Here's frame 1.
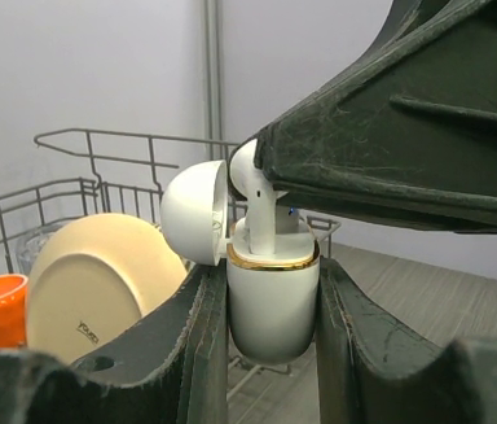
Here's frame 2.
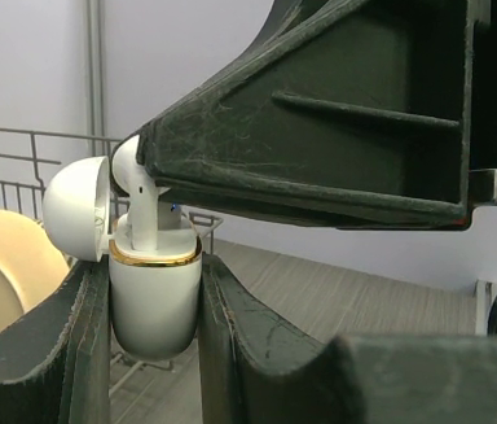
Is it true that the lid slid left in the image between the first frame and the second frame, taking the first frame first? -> yes
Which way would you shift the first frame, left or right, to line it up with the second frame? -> left
